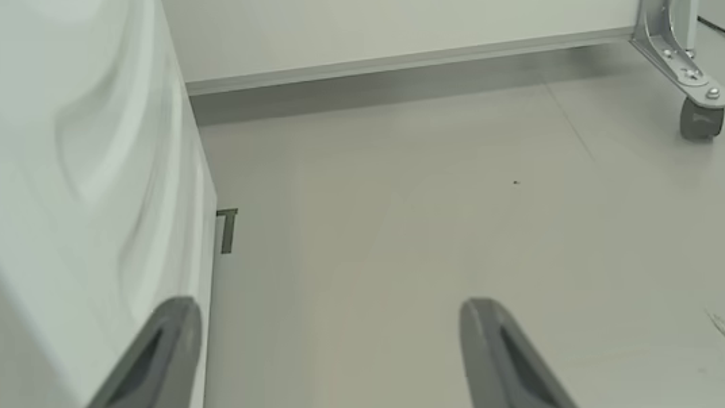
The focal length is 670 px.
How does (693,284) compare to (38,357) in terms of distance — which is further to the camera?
(693,284)

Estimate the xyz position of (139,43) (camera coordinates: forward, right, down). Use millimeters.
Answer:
(549, -182, -129)

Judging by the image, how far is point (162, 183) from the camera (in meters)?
0.54

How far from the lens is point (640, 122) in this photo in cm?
87.8

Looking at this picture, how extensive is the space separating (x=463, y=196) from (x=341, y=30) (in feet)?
0.88

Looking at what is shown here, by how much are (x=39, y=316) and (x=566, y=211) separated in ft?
1.94

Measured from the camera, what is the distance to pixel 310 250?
2.367 feet

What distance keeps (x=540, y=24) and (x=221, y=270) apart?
20.32 inches

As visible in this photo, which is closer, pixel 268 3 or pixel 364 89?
pixel 268 3

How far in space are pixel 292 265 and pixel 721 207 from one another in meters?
0.45

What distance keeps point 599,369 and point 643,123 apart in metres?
0.43

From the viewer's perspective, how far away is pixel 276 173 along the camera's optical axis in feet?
2.81

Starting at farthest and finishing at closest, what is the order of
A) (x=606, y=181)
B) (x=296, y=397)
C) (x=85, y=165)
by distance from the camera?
(x=606, y=181) → (x=296, y=397) → (x=85, y=165)

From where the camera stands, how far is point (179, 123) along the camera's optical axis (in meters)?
0.64

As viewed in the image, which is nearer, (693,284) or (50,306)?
(50,306)

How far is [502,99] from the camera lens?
961 millimetres

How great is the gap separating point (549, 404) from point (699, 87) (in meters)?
0.84

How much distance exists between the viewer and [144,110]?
507 mm

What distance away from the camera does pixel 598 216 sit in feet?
2.39

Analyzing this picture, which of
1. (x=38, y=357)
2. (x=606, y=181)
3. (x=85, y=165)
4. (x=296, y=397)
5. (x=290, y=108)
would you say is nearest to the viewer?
(x=38, y=357)

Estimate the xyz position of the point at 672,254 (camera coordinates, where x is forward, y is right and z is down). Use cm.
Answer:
(66.9, 29.8, 5.1)

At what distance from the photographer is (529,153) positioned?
844 mm

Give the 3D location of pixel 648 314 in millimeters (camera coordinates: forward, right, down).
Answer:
(603, 252, 99)
